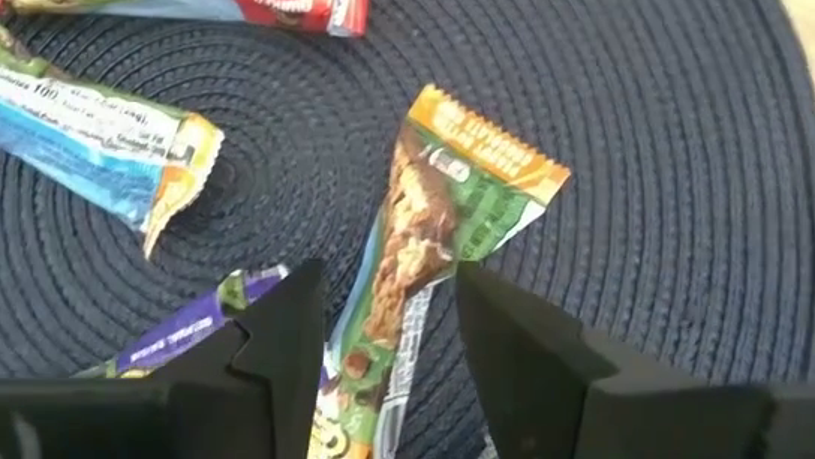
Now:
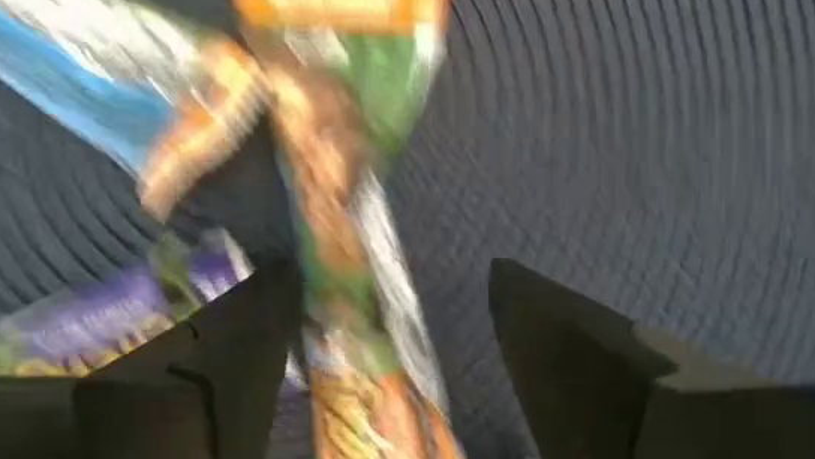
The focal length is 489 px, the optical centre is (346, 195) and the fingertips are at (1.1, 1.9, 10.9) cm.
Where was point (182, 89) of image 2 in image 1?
[167, 158]
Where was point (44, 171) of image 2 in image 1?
[74, 241]
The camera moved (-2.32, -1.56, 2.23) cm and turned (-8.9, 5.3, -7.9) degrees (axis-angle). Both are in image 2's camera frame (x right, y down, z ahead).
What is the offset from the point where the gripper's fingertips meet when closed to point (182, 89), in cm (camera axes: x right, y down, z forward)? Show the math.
Same point in image 1: (167, 158)
Lens distortion: small
With the camera's turn undone = (167, 158) rotated by (8.9, -5.3, 7.9) degrees = (121, 48)
Shift in x = 121 - 182 = -61 px
Pixels from centre = 121 - 346 = -225 px
Depth = (focal length * move right - pixels from centre * move ahead) / shift = (489 * (-2.32) - (-225) * 2.23) / (-61) = (-1134.48 - (-501.75)) / (-61) = -632.73 / (-61) = 10.4 cm
Right of the camera = (x - centre x) * depth / focal length = (182 - 346) * 10.4 / 489 = -3.5 cm
Down from the camera = (y - centre y) * depth / focal length = (89 - 195) * 10.4 / 489 = -2.3 cm
From the fingertips = (right, down, depth) - fingertips = (-3.5, -2.3, 10.4) - (1.1, 1.9, 10.9) = (-4.6, -4.2, -0.5) cm
Between the fingers? no
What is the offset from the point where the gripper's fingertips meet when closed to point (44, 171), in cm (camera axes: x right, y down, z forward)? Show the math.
Same point in image 1: (74, 241)
Lens distortion: small
With the camera's turn undone = (74, 241) rotated by (8.9, -5.3, 7.9) degrees = (12, 122)
Shift in y = 122 - 171 = -49 px
Pixels from centre = 122 - 195 = -73 px
Depth = (focal length * move down - pixels from centre * move ahead) / shift = (489 * (-1.56) - (-73) * 2.23) / (-49) = (-762.84 - (-162.79)) / (-49) = -600.05 / (-49) = 12.2 cm
Right of the camera = (x - centre x) * depth / focal length = (44 - 346) * 12.2 / 489 = -7.5 cm
Down from the camera = (y - centre y) * depth / focal length = (171 - 195) * 12.2 / 489 = -0.6 cm
From the fingertips = (right, down, depth) - fingertips = (-7.5, -0.6, 12.2) - (1.1, 1.9, 10.9) = (-8.6, -2.5, 1.3) cm
Between the fingers? no
